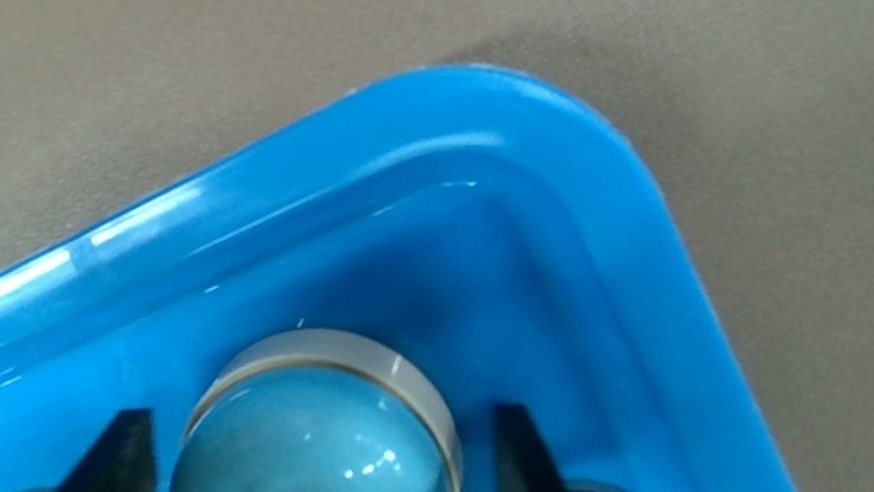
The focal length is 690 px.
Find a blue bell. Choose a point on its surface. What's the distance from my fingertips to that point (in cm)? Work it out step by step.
Where the fingertips would meet: at (323, 428), depth ≈ 16.4 cm
Blue bell: at (315, 471), depth ≈ 12.3 cm
Forward = object depth − fingertip depth = 12.3 − 16.4 = -4.1 cm
Right of the fingertips ≈ 0.1 cm
Down from the fingertips ≈ -0.7 cm
Straight-line distance = √(forward² + right² + down²) = √((-4.1)² + 0.1² + (-0.7)²) = 4.2 cm
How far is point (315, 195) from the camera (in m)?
0.123
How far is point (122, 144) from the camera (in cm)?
16.1
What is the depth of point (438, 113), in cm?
11.6
